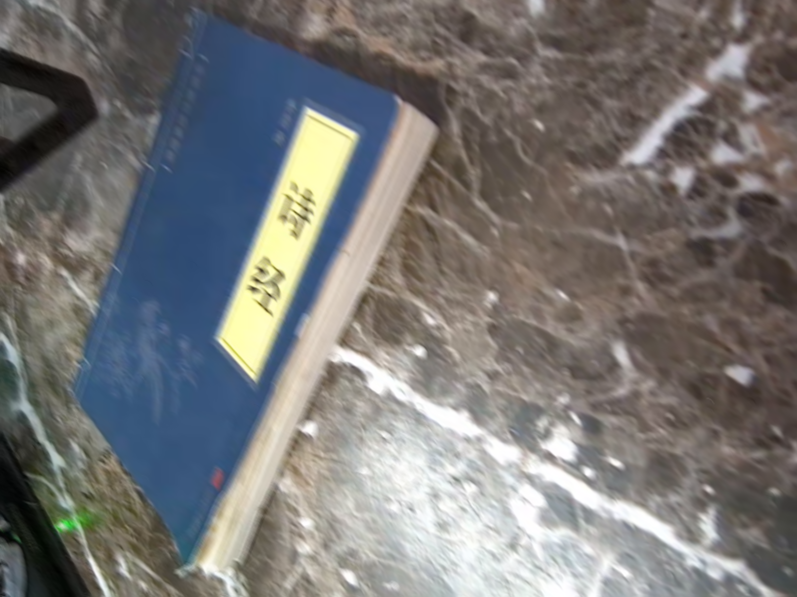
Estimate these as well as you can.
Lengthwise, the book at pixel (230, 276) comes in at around 18.3 cm.
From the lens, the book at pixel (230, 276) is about 21.9 cm away.
